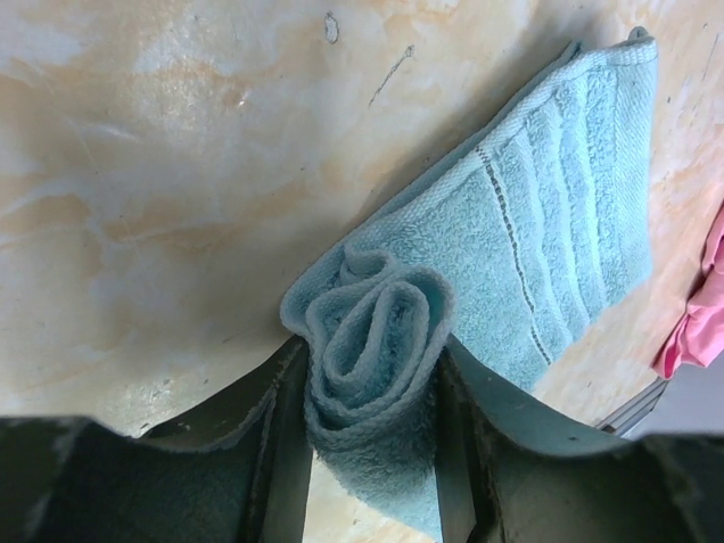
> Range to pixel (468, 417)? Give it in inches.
Estimated at 3.2in.
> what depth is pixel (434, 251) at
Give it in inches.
About 6.2in from the camera.
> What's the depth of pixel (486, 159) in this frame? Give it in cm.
Pixel (486, 159) sits about 15.2cm away.
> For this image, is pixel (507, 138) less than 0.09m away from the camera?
nope
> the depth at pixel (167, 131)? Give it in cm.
Roughly 9.8cm.
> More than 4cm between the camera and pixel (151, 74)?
yep
